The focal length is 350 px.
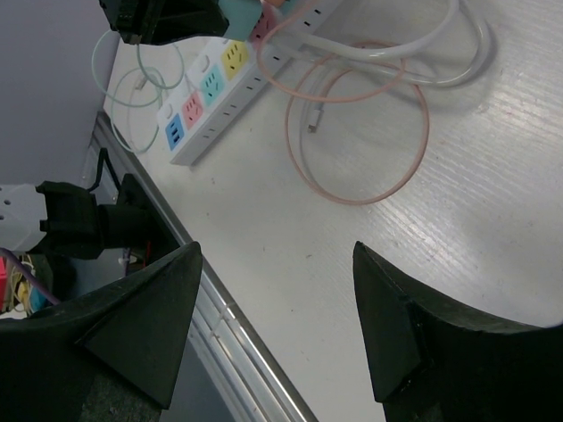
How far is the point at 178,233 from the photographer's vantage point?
1.534 feet

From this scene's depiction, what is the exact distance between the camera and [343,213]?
0.29m

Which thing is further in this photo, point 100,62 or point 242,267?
point 100,62

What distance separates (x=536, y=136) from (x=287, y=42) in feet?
0.71

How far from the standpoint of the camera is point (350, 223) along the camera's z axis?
0.28m

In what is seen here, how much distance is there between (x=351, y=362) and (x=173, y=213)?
310 millimetres

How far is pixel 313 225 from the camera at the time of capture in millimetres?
312

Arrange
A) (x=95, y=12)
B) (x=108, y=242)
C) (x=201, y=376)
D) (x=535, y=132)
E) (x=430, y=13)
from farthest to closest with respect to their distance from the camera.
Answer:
(x=95, y=12) > (x=108, y=242) > (x=201, y=376) > (x=430, y=13) > (x=535, y=132)

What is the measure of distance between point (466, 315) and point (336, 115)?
0.803 ft

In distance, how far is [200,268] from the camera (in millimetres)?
150

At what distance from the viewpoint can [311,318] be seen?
1.023 ft

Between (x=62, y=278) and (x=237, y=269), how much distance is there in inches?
21.34

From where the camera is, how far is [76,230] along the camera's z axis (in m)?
0.41

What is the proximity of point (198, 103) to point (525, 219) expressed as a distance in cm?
32.6

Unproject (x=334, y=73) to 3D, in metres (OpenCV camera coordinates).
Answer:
(0.045, -0.117, 0.297)

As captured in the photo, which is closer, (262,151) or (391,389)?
(391,389)

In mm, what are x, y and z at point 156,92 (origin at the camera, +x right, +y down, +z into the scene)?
(-186, -177, 522)

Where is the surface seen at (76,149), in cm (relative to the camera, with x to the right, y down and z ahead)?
(-40.4, -12.1, 69.2)

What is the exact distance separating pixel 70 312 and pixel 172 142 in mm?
374

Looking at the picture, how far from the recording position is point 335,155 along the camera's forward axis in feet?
0.97

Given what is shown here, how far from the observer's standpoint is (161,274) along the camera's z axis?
107 mm

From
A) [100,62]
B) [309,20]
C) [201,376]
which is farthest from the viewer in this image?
[100,62]

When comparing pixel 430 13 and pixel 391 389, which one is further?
pixel 430 13
